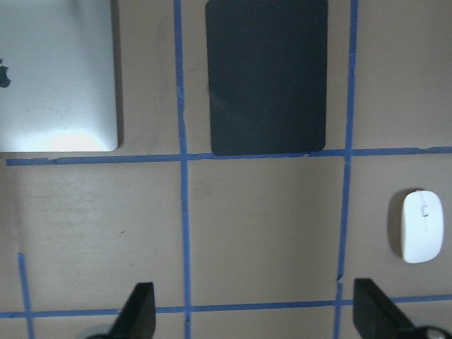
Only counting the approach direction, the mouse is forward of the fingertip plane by 315mm.
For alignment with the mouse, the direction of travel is right.
